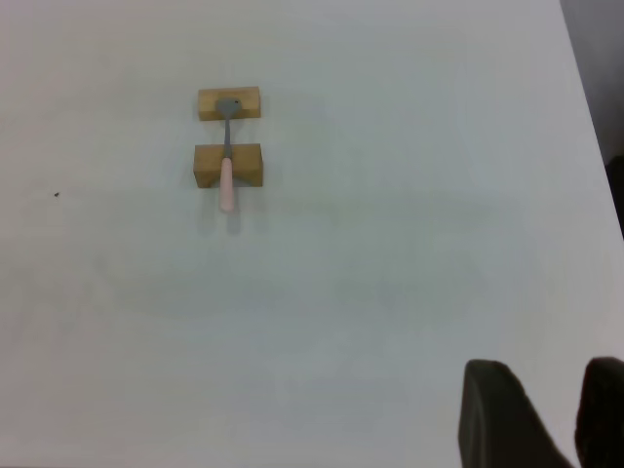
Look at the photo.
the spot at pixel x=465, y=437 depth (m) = 0.121
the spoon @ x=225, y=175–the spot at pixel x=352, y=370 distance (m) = 0.201
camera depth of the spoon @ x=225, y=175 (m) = 0.524
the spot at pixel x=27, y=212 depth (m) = 0.541
